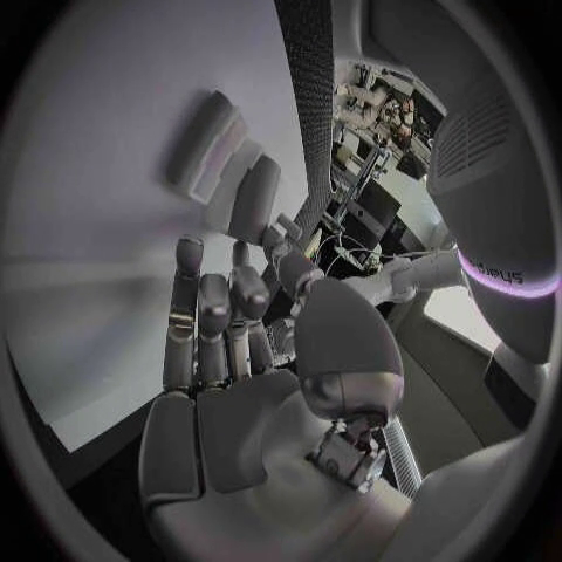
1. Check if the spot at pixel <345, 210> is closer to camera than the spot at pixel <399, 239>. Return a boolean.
True
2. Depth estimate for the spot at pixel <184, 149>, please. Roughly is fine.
74 millimeters
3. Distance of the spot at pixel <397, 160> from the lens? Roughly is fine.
1979 millimeters
